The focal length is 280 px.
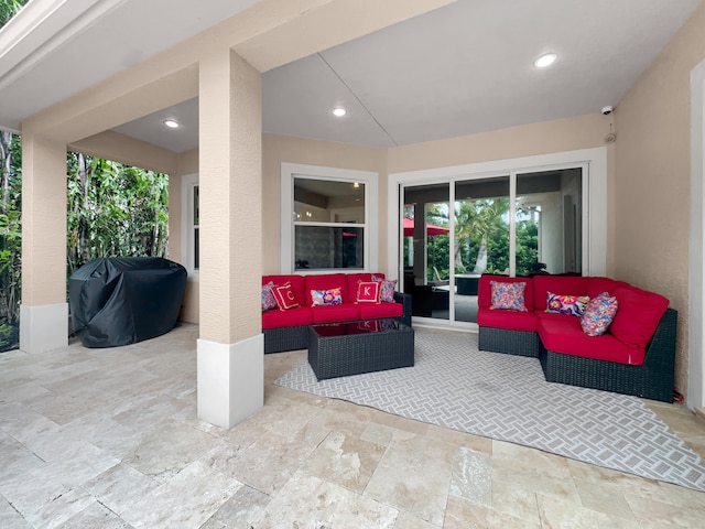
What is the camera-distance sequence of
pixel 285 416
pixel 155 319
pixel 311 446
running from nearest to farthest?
pixel 311 446 < pixel 285 416 < pixel 155 319

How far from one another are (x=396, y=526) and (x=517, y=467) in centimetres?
79

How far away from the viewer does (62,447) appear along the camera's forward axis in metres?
1.66

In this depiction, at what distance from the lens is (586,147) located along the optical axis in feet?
11.5

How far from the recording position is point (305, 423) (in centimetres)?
190

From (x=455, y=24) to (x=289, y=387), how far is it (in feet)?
10.5

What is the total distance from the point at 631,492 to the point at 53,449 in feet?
10.4

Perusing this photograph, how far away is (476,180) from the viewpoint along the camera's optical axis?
4227 mm

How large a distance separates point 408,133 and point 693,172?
2.89m

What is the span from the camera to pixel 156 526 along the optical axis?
1177 mm

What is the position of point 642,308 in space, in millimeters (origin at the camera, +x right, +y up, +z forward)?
(2316, -347, 2217)

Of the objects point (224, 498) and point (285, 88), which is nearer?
point (224, 498)

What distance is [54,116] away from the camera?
2908 mm

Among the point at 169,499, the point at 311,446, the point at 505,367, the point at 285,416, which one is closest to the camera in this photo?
the point at 169,499

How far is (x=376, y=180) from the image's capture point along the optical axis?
181 inches

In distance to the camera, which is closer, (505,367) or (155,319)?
(505,367)

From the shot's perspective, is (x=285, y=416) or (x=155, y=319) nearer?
(x=285, y=416)

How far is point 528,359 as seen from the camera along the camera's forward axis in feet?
9.98

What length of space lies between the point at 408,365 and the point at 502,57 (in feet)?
9.76

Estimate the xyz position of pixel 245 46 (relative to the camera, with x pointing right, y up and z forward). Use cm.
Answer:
(-70, 141, 180)

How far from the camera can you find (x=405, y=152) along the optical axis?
451 centimetres

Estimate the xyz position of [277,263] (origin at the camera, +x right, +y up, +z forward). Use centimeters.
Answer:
(-114, 1, 420)

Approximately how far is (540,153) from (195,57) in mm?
4035
